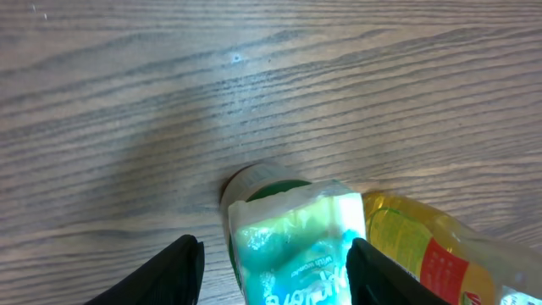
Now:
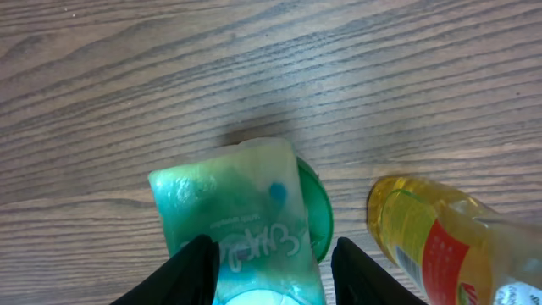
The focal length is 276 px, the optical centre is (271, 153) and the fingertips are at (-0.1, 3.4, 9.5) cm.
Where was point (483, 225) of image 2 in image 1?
[473, 244]
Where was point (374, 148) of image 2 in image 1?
[359, 169]
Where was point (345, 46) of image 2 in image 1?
[339, 76]
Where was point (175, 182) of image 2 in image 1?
[261, 235]
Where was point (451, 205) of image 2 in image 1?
[442, 226]
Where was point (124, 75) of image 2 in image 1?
[112, 92]
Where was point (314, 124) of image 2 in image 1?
[310, 147]
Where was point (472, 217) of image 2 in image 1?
[463, 237]
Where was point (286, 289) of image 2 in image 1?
out of view
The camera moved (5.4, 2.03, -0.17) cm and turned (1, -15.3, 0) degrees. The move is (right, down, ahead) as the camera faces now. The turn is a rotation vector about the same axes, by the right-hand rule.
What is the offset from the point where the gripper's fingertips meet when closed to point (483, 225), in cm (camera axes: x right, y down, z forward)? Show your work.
Same point in image 1: (473, 244)
Lens distortion: small
Without the rotation = (473, 244) rotated by (-1, 15.3, 0) degrees = (620, 277)
Shift in x = 620 - 483 = 137 px
Pixels from centre = 620 - 271 = 349 px
Depth = (focal length * move right - pixels from centre * move ahead) / shift = (276 * 5.4 - 349 * (-0.17)) / 137 = (1490.4 - (-59.33)) / 137 = 1549.73 / 137 = 11.3 cm
Right of the camera = (x - centre x) * depth / focal length = (483 - 271) * 11.3 / 276 = 8.7 cm
Down from the camera = (y - centre y) * depth / focal length = (225 - 153) * 11.3 / 276 = 2.9 cm
Offset = (right, down, depth) - fingertips = (8.7, 2.9, 11.3) - (-0.1, 3.4, 9.5) = (8.8, -0.5, 1.8) cm
Between the fingers? no
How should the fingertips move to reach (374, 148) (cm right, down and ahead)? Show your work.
Same point in image 1: (359, 169)
Lens distortion: small
Without the rotation = (359, 169) rotated by (-1, 15.3, 0) degrees = (450, 176)
Shift in x = 450 - 374 = 76 px
Pixels from centre = 450 - 271 = 179 px
Depth = (focal length * move right - pixels from centre * move ahead) / shift = (276 * 5.4 - 179 * (-0.17)) / 76 = (1490.4 - (-30.43)) / 76 = 1520.83 / 76 = 20.0 cm
Right of the camera = (x - centre x) * depth / focal length = (374 - 271) * 20.0 / 276 = 7.5 cm
Down from the camera = (y - centre y) * depth / focal length = (148 - 153) * 20.0 / 276 = -0.4 cm
Offset = (right, down, depth) - fingertips = (7.5, -0.4, 20.0) - (-0.1, 3.4, 9.5) = (7.6, -3.8, 10.5) cm
Between the fingers? no
